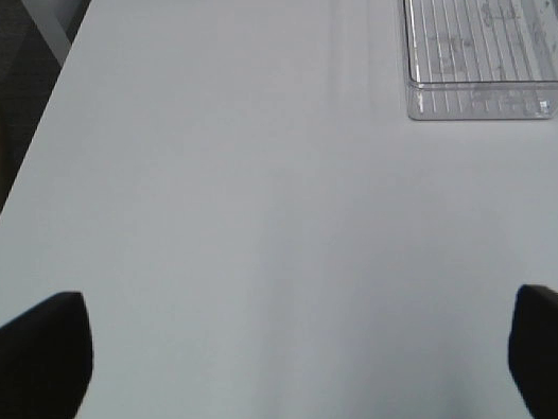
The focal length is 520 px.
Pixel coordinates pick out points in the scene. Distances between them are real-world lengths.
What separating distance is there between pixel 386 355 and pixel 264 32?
0.330 metres

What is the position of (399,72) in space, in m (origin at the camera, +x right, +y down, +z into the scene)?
(0.111, -0.126, 0.474)

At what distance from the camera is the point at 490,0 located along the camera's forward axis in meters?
0.512

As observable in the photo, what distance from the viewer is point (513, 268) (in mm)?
370

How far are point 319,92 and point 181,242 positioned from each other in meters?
0.184

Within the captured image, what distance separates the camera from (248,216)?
0.410 meters

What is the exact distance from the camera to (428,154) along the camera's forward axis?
426 millimetres

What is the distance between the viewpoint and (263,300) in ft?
1.227

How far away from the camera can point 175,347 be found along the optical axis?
363mm

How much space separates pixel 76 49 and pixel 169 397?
0.353 metres

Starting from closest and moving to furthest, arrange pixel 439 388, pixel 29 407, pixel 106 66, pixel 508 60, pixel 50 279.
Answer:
pixel 29 407 → pixel 439 388 → pixel 50 279 → pixel 508 60 → pixel 106 66

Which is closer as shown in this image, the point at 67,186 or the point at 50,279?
the point at 50,279

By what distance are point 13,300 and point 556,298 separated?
378mm

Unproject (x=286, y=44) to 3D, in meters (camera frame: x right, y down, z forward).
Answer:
(0.008, -0.161, 0.505)

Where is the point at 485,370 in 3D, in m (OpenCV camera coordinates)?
(0.132, 0.103, 0.336)

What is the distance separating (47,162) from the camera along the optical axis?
0.452m

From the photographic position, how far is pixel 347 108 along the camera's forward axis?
0.458m

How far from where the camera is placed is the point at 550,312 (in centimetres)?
10.3

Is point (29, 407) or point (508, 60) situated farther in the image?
point (508, 60)

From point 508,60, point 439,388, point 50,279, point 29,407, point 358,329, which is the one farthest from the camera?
point 508,60

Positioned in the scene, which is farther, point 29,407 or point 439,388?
point 439,388

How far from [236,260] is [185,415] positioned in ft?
0.356

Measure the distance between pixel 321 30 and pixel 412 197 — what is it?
8.15 inches
